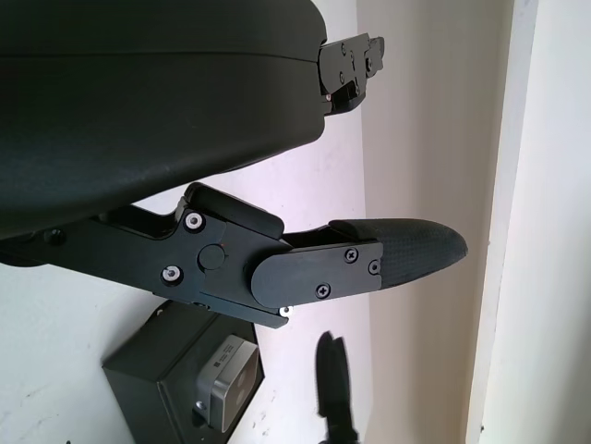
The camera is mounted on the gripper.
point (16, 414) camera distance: 11.4 cm.
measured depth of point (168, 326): 15.3 cm.
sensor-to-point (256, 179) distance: 22.5 cm.
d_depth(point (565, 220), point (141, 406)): 22.9 cm.
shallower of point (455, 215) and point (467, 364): Point (455, 215).
